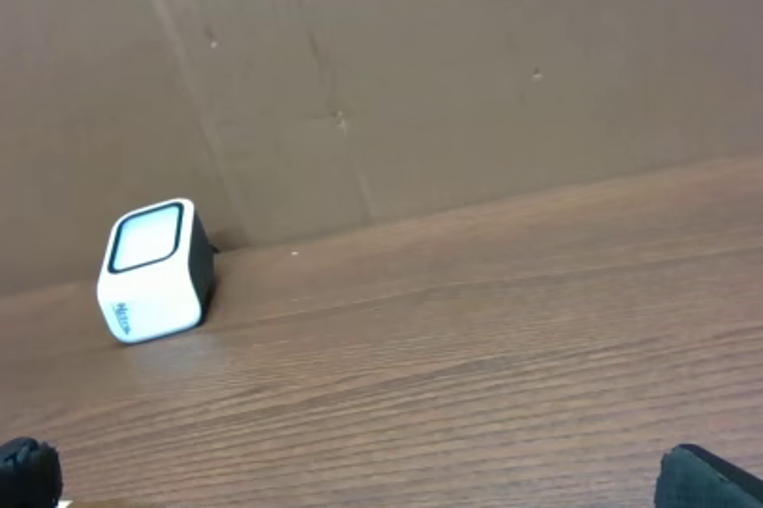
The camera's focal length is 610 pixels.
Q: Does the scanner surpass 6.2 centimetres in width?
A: Yes
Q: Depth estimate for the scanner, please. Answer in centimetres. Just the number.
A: 55.0
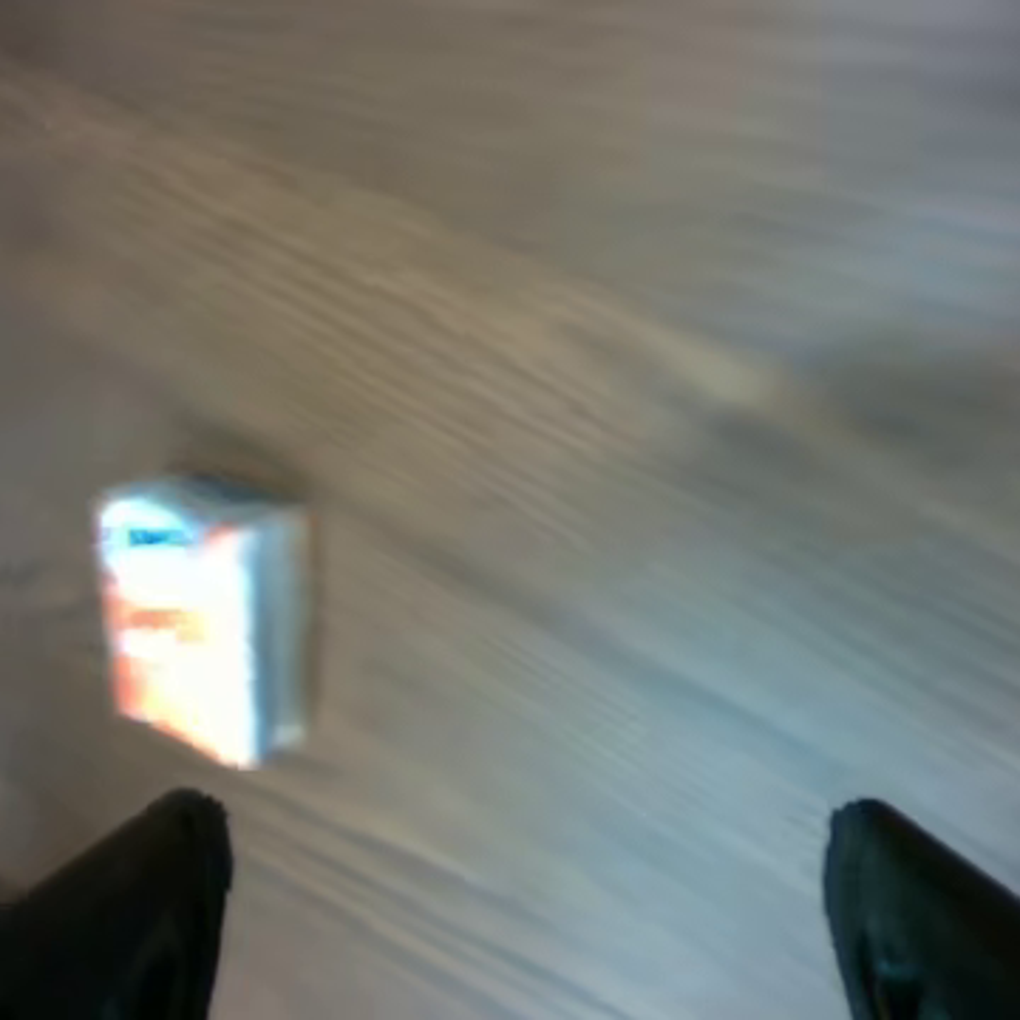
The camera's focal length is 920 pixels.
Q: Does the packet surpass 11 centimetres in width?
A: No
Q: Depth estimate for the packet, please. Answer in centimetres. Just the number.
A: 24.0
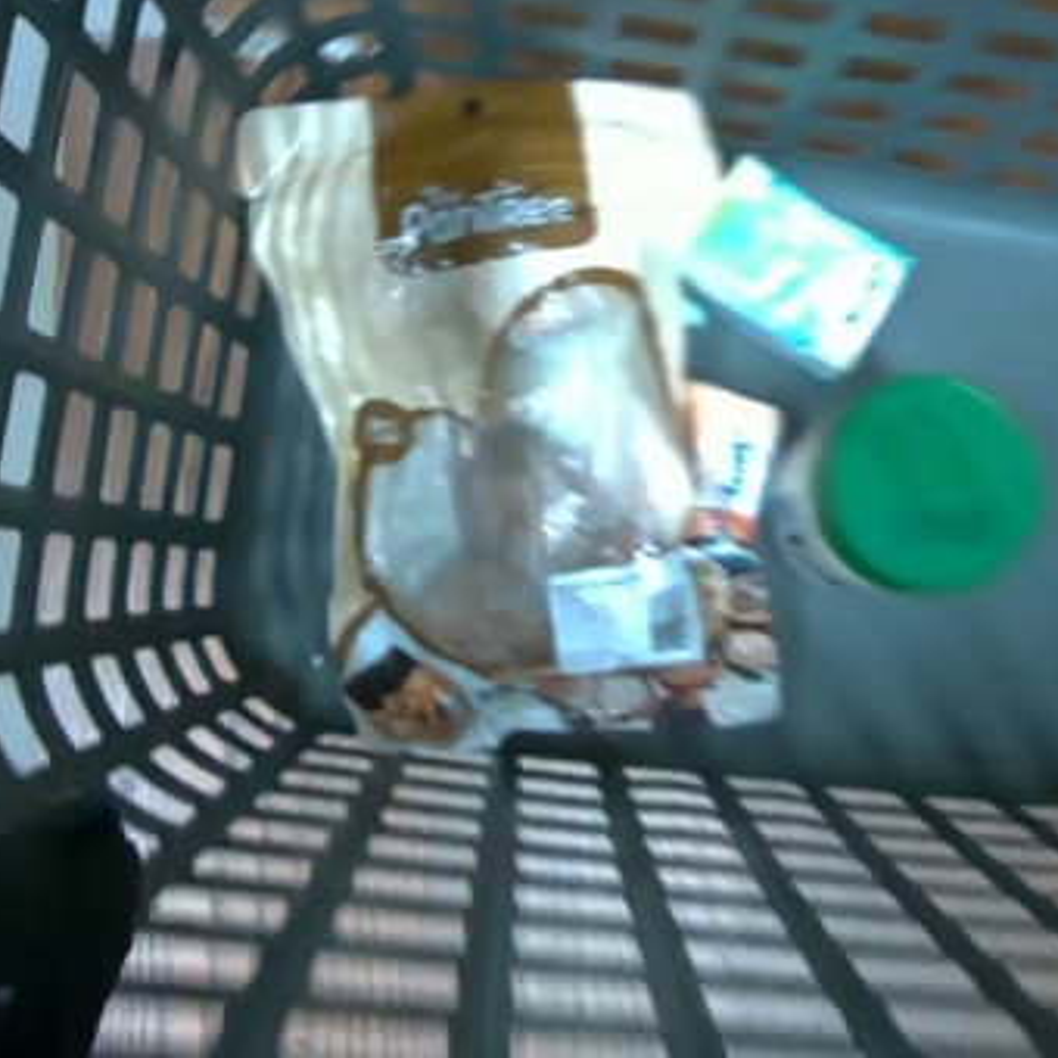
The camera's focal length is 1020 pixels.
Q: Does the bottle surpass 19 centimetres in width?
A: No
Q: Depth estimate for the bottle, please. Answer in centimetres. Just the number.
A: 30.2
